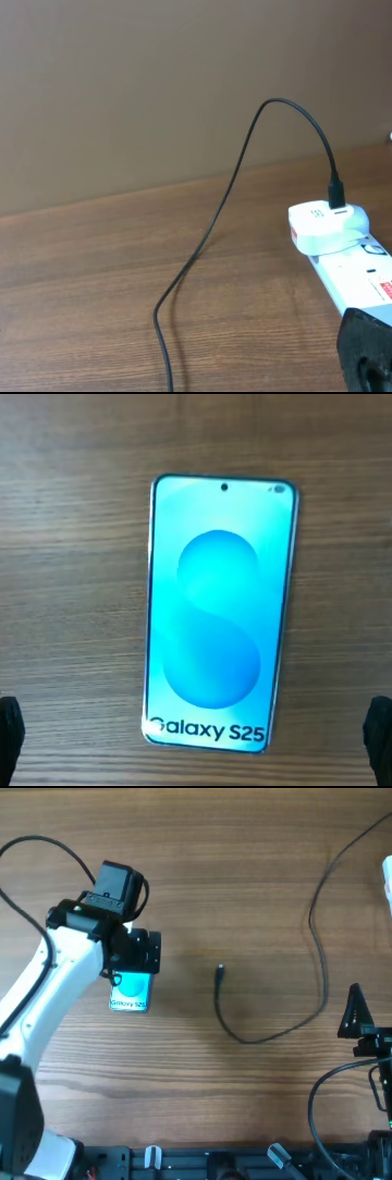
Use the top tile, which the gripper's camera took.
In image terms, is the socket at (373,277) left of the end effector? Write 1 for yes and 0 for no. 0
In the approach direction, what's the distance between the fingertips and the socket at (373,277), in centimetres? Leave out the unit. 17.2
